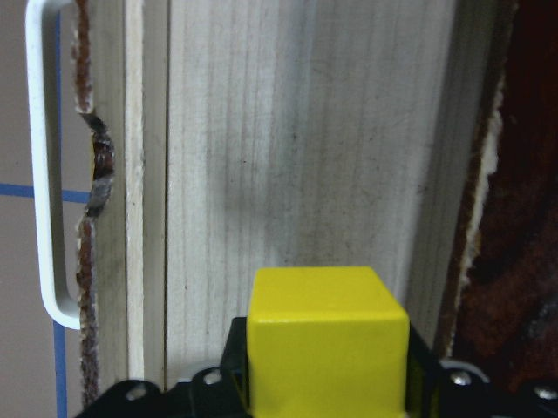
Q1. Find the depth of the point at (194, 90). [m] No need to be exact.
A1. 0.22 metres

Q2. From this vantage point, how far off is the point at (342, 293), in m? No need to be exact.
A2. 0.14 metres

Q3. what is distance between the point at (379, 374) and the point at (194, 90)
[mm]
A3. 167 millimetres

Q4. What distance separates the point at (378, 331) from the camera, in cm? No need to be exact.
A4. 12 centimetres

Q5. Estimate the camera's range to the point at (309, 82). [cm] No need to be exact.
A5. 22 centimetres

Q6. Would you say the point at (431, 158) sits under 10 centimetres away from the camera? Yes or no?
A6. no

